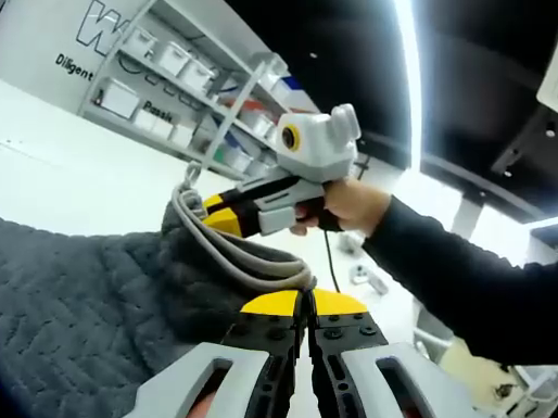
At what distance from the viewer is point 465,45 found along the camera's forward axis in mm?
1333

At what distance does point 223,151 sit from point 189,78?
55.70 inches

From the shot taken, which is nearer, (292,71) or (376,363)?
(376,363)

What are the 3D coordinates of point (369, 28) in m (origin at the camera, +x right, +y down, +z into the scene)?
(0.994, -2.050, 1.885)

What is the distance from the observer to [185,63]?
1.709 metres

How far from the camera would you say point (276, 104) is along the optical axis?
3096mm

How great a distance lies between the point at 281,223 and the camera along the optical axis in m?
0.237

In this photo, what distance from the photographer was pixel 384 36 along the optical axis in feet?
6.225

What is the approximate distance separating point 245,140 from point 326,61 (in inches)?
70.67

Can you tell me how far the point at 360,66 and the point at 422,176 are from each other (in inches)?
148.02

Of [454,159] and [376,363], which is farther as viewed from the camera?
[454,159]

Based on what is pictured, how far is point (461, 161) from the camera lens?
3.705 m

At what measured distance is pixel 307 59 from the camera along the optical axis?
303.4cm

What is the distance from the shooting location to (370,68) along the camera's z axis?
2636mm

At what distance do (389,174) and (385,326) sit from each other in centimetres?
597.4

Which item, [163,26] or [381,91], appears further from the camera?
[381,91]

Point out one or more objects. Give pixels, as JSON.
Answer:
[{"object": "dark sleeve", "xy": [471, 276]}]

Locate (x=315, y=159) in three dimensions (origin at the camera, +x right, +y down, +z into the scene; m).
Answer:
(0.039, -0.053, 0.240)
